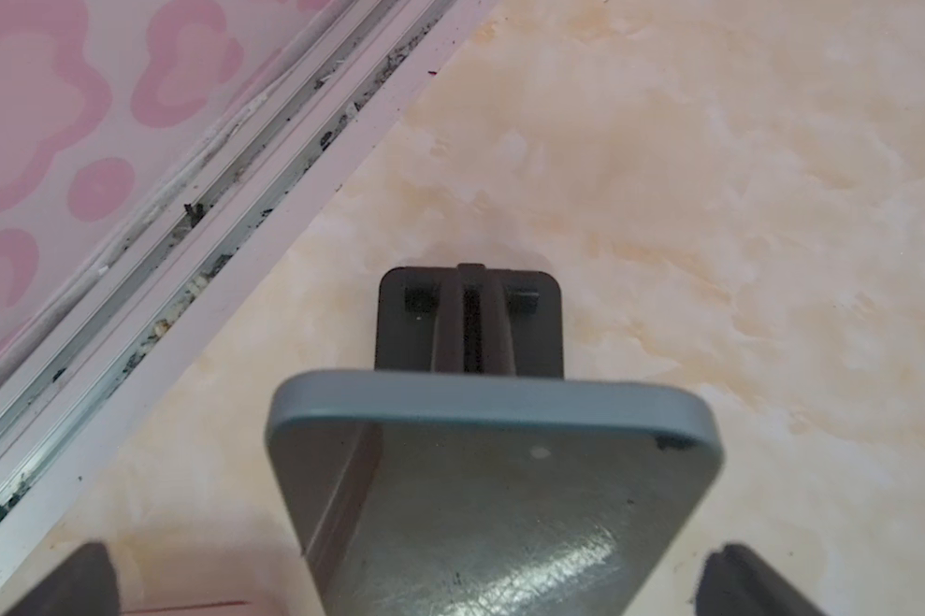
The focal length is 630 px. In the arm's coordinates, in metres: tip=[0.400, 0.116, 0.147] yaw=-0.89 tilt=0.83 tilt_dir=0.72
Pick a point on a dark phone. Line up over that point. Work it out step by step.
Dark phone: at (494, 514)
Where the gripper would land: (409, 560)
Offset right in the picture ≈ 0.017 m
Offset up in the picture ≈ 0.008 m
Picture right, in the arm's axes = (cos(yaw), sin(yaw)) = (cos(-0.89), sin(-0.89)) = (0.629, -0.777)
Picture up, in the arm's axes = (-sin(yaw), cos(yaw)) = (0.777, 0.629)
Move = offset right × picture right + offset up × picture up = 0.017 × (0.629, -0.777) + 0.008 × (0.777, 0.629) = (0.017, -0.008) m
Target = tip + move = (0.400, 0.116) + (0.017, -0.008) = (0.417, 0.108) m
Distance to move = √(0.017² + (-0.008)²) = 0.019 m
Lined up already (within 0.02 m)? 0.019 < 0.02, so yes
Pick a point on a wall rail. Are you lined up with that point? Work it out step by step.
Wall rail: at (213, 243)
Where the gripper would land: (409, 560)
Offset right in the picture ≈ -0.089 m
Offset up in the picture ≈ 0.107 m
Picture right, in the arm's axes = (cos(yaw), sin(yaw)) = (cos(-0.89), sin(-0.89)) = (0.629, -0.777)
Picture up, in the arm's axes = (-sin(yaw), cos(yaw)) = (0.777, 0.629)
Move = offset right × picture right + offset up × picture up = -0.089 × (0.629, -0.777) + 0.107 × (0.777, 0.629) = (0.027, 0.136) m
Target = tip + move = (0.400, 0.116) + (0.027, 0.136) = (0.427, 0.252) m
Distance to move = √(0.027² + 0.136²) = 0.139 m
Lined up (within 0.02 m)? 0.139 ≥ 0.02, so no
